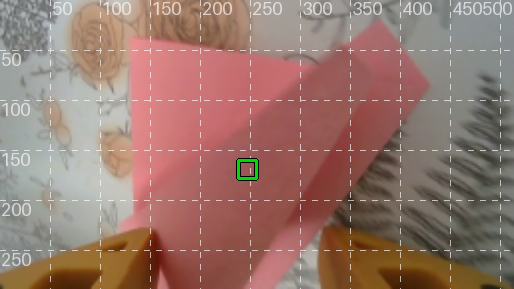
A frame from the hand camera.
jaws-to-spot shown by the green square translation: 0 cm right, 2 cm up, 0 cm forward.
